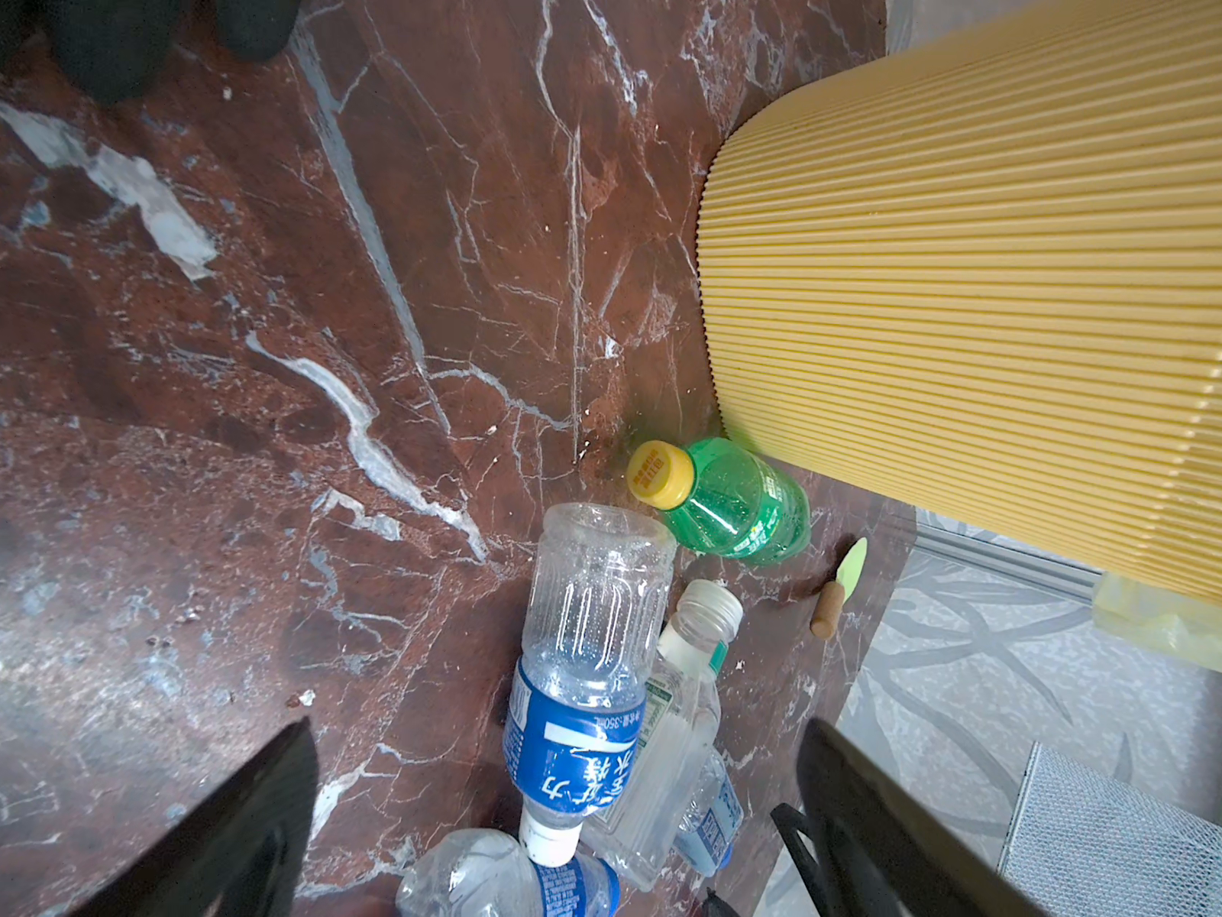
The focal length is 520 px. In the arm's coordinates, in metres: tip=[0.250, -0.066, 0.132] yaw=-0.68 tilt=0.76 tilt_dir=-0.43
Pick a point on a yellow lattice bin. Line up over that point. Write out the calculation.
Yellow lattice bin: at (975, 318)
Spot straight below the gripper: (309, 530)
Offset right in the image ≈ 0.212 m
Offset up in the image ≈ 0.066 m
Image right, in the arm's axes = (cos(yaw), sin(yaw)) = (cos(-0.68), sin(-0.68)) = (0.778, -0.629)
Image up, in the arm's axes = (-sin(yaw), cos(yaw)) = (0.629, 0.778)
Move = offset right · image right + offset up · image up = 0.212 · (0.778, -0.629) + 0.066 · (0.629, 0.778) = (0.206, -0.082) m
New position = tip + move = (0.250, -0.066) + (0.206, -0.082) = (0.456, -0.148) m
Length of the move = √(0.206² + (-0.082)²) = 0.222 m
Already lined up (within 0.02 m)? 0.222 ≥ 0.02, so no
